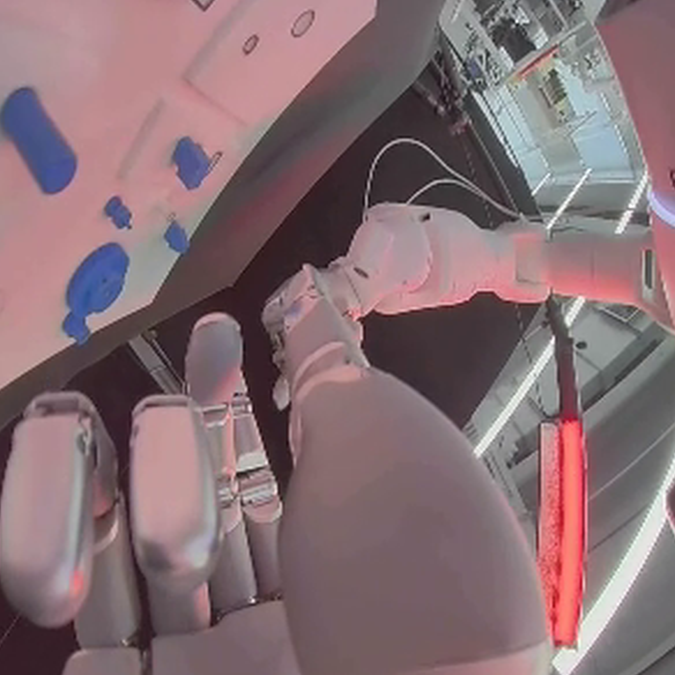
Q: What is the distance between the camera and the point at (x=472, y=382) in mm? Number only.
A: 1479
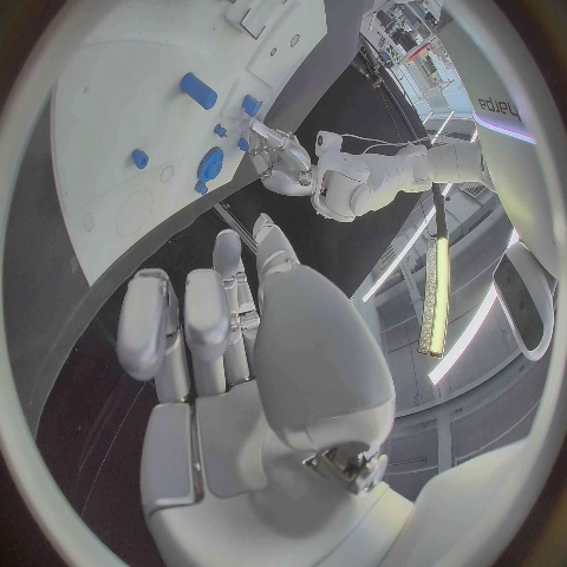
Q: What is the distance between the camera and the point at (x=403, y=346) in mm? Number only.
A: 2590
